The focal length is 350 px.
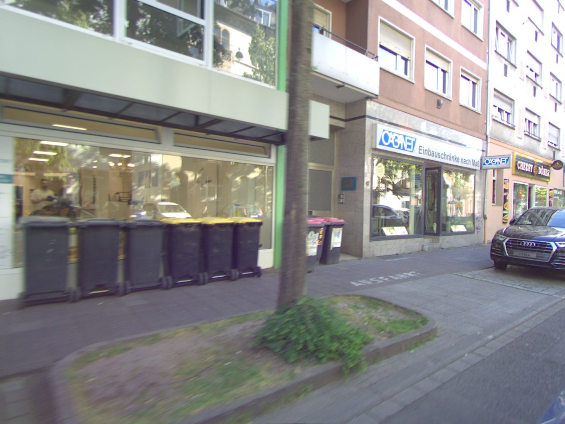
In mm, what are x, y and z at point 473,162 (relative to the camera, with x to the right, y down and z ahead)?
(7242, -1794, 12949)

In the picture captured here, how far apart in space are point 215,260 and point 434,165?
30.1ft

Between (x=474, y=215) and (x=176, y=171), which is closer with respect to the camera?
(x=176, y=171)

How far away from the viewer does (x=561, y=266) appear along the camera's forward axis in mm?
7228

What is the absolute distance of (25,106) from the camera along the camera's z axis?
501 cm

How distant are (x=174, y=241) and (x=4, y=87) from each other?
111 inches

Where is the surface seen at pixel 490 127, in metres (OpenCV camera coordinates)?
(8.70, -3.42, 14.26)

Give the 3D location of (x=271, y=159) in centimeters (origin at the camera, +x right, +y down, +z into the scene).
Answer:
(-22, -107, 740)

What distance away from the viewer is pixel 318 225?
715cm

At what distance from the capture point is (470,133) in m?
13.0

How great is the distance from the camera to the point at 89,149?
5.40 m

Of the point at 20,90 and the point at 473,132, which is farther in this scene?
the point at 473,132

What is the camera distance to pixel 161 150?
19.8 ft

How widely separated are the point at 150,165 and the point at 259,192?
5753 mm

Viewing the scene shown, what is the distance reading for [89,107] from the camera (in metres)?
5.10

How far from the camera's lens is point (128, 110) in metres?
5.48

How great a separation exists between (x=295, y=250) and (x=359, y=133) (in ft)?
13.3

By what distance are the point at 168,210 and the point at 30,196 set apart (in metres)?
3.57

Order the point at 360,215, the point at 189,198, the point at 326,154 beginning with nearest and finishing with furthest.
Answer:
1. the point at 360,215
2. the point at 326,154
3. the point at 189,198

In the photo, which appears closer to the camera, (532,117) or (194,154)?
(194,154)

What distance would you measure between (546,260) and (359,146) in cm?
502

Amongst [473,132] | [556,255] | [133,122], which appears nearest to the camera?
[133,122]

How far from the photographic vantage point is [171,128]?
610cm
